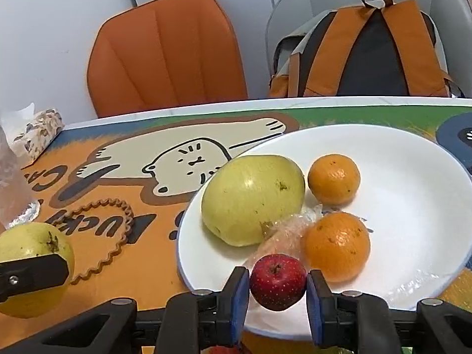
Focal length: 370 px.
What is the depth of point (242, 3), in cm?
100.2
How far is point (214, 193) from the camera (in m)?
0.253
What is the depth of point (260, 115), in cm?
47.1
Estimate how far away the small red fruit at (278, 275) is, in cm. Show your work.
Physical span ≈ 2.1 cm
Edge pixels: (278, 254), (278, 310)
Span in pixels = 310 − 254 = 56 px
Depth = focal length × physical span ÷ span in pixels = 370 × 2.1 ÷ 56 = 13.9 cm
